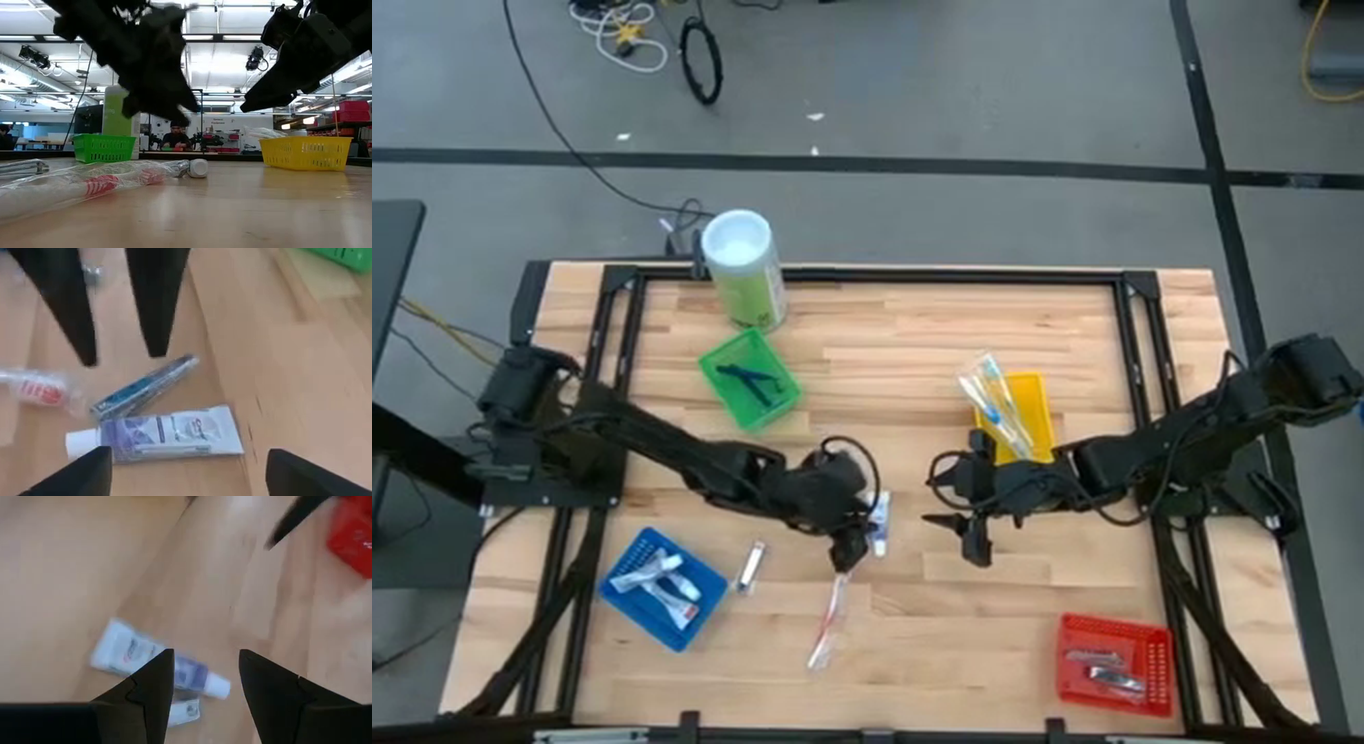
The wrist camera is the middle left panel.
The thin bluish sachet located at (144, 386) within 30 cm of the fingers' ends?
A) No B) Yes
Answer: B) Yes
